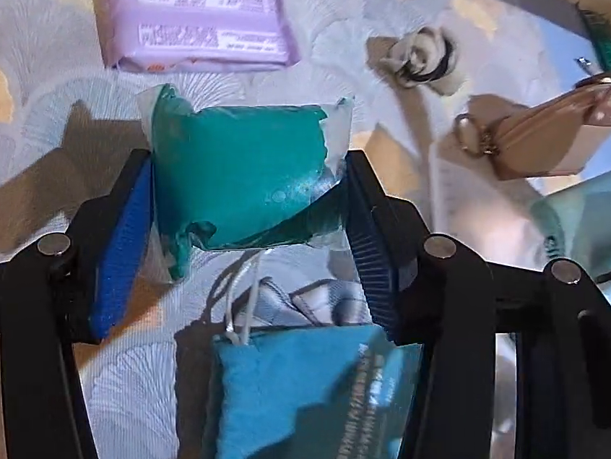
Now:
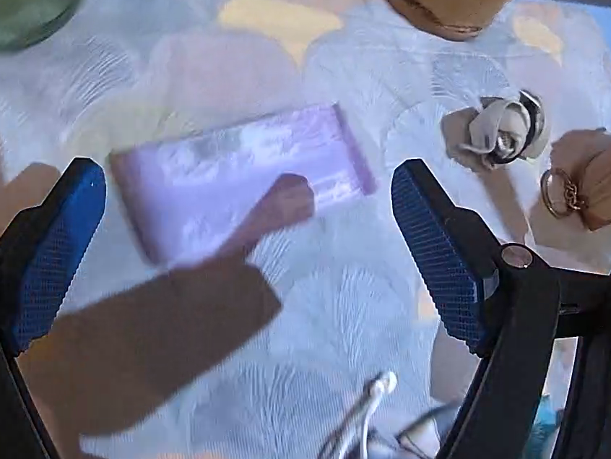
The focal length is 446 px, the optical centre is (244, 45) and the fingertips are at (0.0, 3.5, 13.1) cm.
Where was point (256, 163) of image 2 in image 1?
[206, 5]
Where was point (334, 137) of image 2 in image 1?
[270, 9]
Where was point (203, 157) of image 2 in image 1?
out of view
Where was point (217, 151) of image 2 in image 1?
out of view
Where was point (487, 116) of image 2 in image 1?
[405, 39]
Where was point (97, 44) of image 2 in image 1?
out of view
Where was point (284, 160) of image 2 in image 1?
[228, 9]
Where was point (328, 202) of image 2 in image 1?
[257, 50]
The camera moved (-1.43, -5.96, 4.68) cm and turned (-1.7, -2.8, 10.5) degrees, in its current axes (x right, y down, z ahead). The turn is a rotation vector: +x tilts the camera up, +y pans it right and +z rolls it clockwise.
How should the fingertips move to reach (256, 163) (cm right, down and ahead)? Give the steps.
Match in image 1: (206, 5)
Lens distortion: small
Corrected for the turn = (206, 5) rotated by (1.7, 2.8, -10.5) degrees = (220, -3)
Shift in y = -3 - 163 = -166 px
Pixels from centre = -3 - 45 = -48 px
Depth = (focal length * move down - pixels from centre * move ahead) / shift = (446 * (-5.96) - (-48) * 4.68) / (-166) = (-2658.16 - (-224.64)) / (-166) = -2433.52 / (-166) = 14.7 cm
Right of the camera = (x - centre x) * depth / focal length = (256 - 244) * 14.7 / 446 = 0.4 cm
Down from the camera = (y - centre y) * depth / focal length = (163 - 45) * 14.7 / 446 = 3.9 cm
From the fingertips = (right, down, depth) - fingertips = (0.4, 3.9, 14.7) - (0.0, 3.5, 13.1) = (0.4, 0.4, 1.6) cm
If I closed now, would that point be between the fingertips? maybe
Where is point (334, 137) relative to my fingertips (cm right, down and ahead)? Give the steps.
Match in image 1: (270, 9)
Lens distortion: small
Corrected for the turn = (270, 9) rotated by (1.7, 2.8, -10.5) degrees = (284, -11)
Shift in y = -11 - 137 = -148 px
Pixels from centre = -11 - 45 = -56 px
Depth = (focal length * move down - pixels from centre * move ahead) / shift = (446 * (-5.96) - (-56) * 4.68) / (-148) = (-2658.16 - (-262.08)) / (-148) = -2396.08 / (-148) = 16.2 cm
Right of the camera = (x - centre x) * depth / focal length = (334 - 244) * 16.2 / 446 = 3.3 cm
Down from the camera = (y - centre y) * depth / focal length = (137 - 45) * 16.2 / 446 = 3.3 cm
From the fingertips = (right, down, depth) - fingertips = (3.3, 3.3, 16.2) - (0.0, 3.5, 13.1) = (3.3, -0.2, 3.1) cm
If I closed now, would that point be between the fingertips? no
